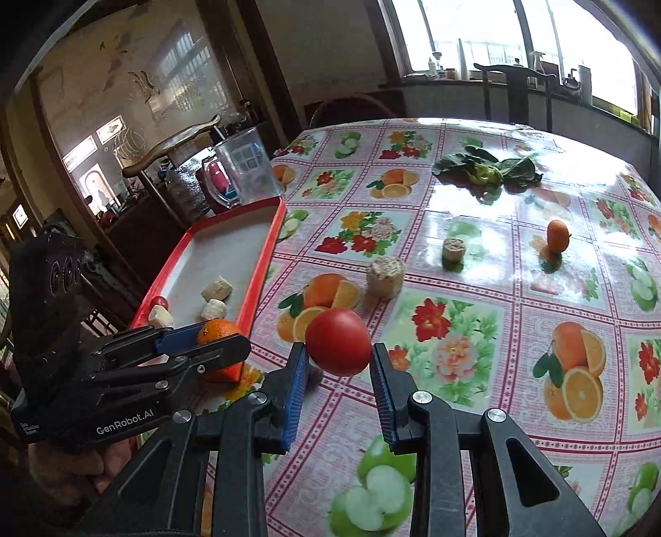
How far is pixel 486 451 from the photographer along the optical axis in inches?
2.04

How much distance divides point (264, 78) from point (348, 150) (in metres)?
1.532

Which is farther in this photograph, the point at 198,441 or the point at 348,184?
the point at 348,184

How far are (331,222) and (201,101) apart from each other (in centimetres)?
155.4

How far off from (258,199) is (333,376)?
13.46 inches

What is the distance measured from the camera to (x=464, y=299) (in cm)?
20.8

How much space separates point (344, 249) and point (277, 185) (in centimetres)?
21.2

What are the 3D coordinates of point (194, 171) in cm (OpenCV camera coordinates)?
(-47.1, -37.3, 68.5)

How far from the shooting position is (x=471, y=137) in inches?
14.64

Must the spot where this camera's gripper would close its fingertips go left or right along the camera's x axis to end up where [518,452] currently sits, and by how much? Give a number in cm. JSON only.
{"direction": "right", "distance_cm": 5.0}

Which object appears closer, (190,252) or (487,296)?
(487,296)

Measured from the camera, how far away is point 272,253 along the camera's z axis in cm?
32.3

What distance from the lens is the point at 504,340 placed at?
0.170 meters

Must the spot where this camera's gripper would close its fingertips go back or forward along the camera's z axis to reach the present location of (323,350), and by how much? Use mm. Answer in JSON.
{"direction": "back", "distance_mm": 20}

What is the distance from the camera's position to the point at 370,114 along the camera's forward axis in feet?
4.726

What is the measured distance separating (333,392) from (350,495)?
8.3cm

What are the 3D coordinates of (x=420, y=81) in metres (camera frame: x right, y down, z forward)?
(0.507, -1.233, 1.114)

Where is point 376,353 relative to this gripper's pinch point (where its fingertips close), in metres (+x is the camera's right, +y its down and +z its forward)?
(0.016, -0.007, -0.022)

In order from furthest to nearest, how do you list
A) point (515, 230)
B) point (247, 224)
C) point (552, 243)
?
1. point (247, 224)
2. point (515, 230)
3. point (552, 243)

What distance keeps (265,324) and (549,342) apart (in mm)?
268

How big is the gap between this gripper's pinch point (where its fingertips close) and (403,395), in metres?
0.055

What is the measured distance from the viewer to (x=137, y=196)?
934mm

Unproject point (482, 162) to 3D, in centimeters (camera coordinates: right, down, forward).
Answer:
(23.1, -19.3, 32.1)

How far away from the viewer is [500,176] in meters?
0.288

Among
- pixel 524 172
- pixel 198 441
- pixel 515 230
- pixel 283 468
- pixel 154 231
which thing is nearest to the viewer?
pixel 198 441

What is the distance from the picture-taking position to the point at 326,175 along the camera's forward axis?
0.451m

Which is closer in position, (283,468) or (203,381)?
(283,468)
